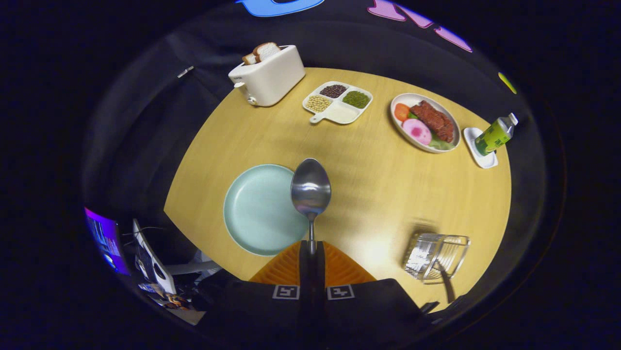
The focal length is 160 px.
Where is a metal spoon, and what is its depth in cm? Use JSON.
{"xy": [311, 190], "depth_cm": 15.2}
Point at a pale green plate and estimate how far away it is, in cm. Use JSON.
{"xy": [266, 224], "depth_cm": 30.7}
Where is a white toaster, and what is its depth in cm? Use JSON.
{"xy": [264, 79], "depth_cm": 30.9}
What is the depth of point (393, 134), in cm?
32.2
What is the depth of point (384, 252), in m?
0.251
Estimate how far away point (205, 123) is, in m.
0.483
